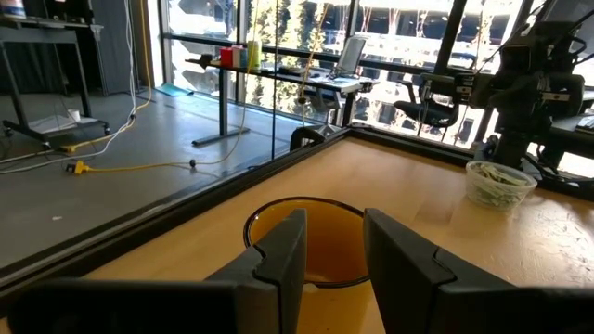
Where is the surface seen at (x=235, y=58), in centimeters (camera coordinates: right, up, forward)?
(-51.7, 89.4, 241.0)

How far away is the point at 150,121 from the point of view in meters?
3.508

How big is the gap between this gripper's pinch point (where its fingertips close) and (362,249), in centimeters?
17.1

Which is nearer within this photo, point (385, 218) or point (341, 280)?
point (385, 218)

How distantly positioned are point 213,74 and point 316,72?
2462 mm

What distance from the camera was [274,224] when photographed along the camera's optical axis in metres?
0.250

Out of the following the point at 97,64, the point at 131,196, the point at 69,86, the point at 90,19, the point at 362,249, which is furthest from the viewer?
the point at 97,64

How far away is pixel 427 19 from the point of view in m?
2.840

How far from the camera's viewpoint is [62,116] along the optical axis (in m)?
2.899

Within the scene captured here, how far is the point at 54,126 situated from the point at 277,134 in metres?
2.072

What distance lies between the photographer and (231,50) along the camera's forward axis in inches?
95.89

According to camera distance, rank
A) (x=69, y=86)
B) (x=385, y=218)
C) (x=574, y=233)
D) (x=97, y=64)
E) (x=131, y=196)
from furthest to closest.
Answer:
(x=97, y=64)
(x=69, y=86)
(x=131, y=196)
(x=574, y=233)
(x=385, y=218)

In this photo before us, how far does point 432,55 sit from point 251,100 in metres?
2.291

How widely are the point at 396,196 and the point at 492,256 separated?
16.9 cm

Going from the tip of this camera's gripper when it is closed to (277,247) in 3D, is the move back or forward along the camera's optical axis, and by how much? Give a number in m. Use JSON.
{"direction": "back", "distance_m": 0.037}

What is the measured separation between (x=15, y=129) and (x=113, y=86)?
163.3 cm

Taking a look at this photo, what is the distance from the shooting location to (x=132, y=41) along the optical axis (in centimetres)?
418.0

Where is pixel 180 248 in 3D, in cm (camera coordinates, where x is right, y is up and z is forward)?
(-13.5, -8.8, 33.8)

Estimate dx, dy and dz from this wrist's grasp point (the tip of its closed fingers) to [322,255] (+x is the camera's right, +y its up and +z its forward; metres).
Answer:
(0.013, -0.067, 0.194)

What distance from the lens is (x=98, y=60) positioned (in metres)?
3.751

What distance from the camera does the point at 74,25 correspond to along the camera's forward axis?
2557 millimetres

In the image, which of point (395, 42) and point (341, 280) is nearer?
point (341, 280)

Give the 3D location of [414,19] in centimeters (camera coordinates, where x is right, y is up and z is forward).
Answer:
(111.2, 146.4, 288.7)

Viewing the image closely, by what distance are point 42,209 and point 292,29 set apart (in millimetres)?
2941

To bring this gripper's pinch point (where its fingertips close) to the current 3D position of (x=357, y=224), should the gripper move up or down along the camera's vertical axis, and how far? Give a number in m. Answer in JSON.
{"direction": "down", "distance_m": 0.029}

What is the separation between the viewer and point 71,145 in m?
2.621

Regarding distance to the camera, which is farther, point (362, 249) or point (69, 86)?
point (69, 86)
